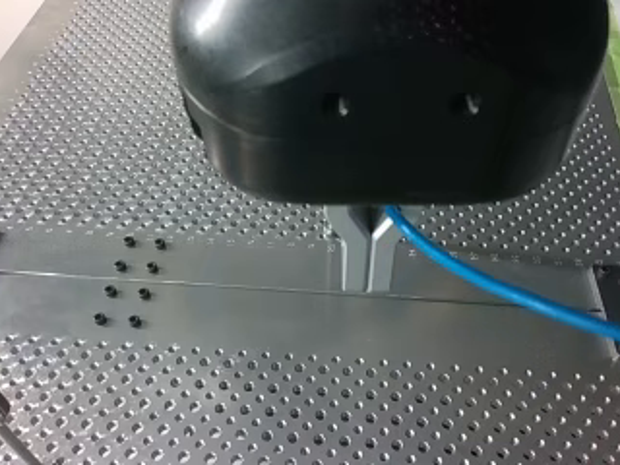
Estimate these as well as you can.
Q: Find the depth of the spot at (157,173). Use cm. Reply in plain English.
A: Maybe 65 cm.
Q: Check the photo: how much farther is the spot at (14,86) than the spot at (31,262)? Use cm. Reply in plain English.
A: The gap is 19 cm.
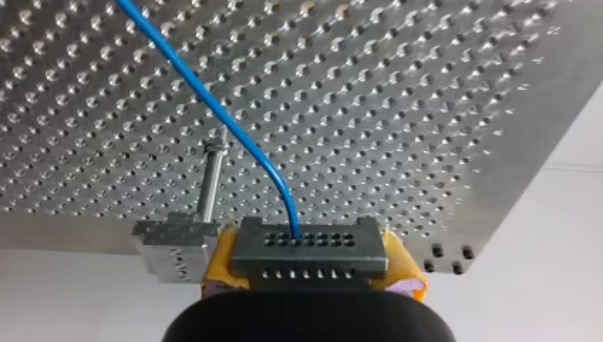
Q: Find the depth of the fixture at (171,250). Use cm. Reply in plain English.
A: Maybe 22 cm.
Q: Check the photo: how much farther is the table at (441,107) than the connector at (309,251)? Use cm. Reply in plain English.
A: The gap is 18 cm.
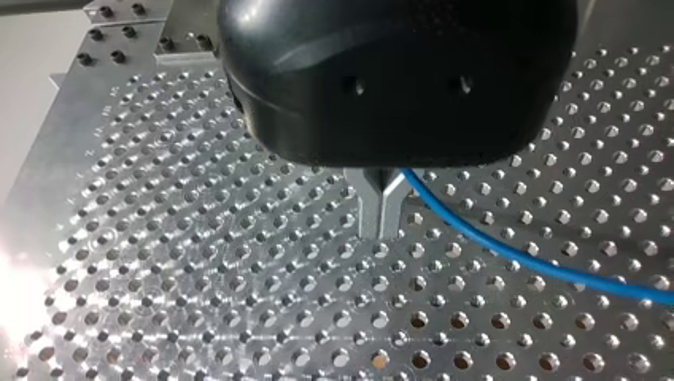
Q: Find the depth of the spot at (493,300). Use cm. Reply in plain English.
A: Maybe 25 cm.
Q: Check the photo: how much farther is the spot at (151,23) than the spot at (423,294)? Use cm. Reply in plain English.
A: The gap is 15 cm.
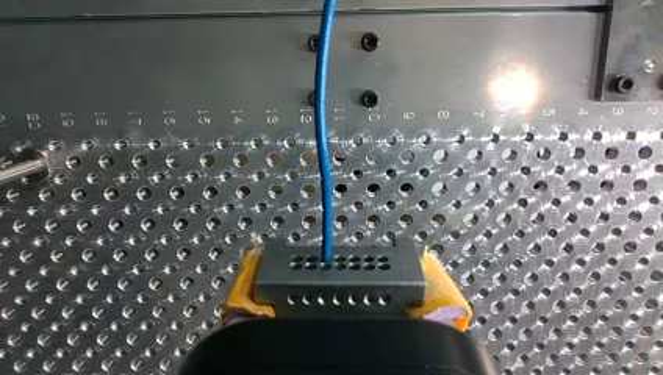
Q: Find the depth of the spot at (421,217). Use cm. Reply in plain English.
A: Maybe 29 cm.
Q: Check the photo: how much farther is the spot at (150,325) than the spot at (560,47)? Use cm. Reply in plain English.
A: The gap is 5 cm.
